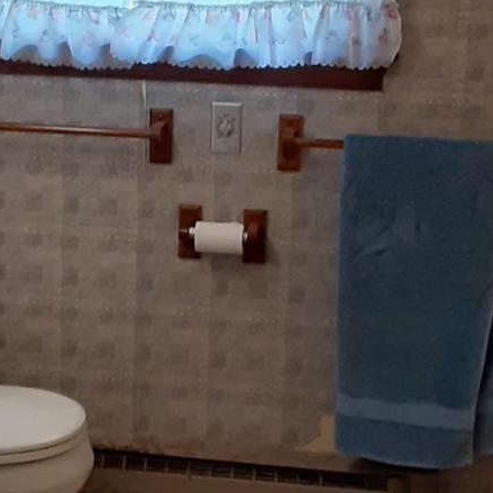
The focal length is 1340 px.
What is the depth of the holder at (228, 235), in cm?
305.4
